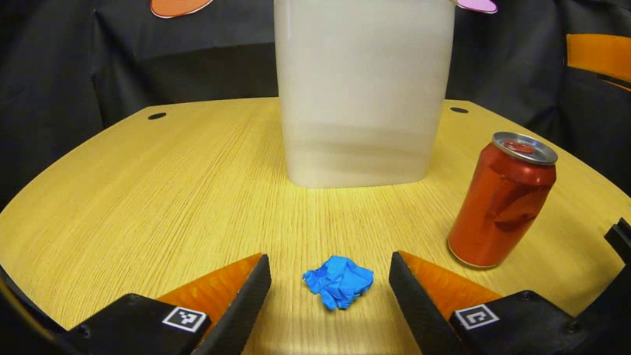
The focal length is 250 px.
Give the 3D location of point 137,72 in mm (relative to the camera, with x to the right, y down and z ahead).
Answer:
(-625, -386, 617)

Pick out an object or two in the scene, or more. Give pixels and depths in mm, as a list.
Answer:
- tabletop (165,200): 273 mm
- blue crumpled paper (338,281): 165 mm
- red pop can (501,201): 136 mm
- white bin (362,60): 204 mm

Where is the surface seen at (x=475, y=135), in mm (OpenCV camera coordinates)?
(340, -96, 443)

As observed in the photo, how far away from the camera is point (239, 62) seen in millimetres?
645

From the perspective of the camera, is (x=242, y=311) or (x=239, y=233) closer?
(x=242, y=311)

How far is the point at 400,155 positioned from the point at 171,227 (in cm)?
27.7

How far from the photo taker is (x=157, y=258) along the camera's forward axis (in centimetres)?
19.5

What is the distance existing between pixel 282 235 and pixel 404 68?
22.2 cm

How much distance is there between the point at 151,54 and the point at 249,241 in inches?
31.30

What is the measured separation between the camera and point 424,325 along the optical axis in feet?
0.28

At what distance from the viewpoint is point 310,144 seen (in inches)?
10.48

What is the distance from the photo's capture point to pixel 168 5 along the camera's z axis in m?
0.50

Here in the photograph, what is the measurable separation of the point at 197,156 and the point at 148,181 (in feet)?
0.33

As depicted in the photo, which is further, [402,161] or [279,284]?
[402,161]

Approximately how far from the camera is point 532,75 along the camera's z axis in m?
0.51

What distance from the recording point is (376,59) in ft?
0.67

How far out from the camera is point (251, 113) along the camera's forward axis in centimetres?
57.7
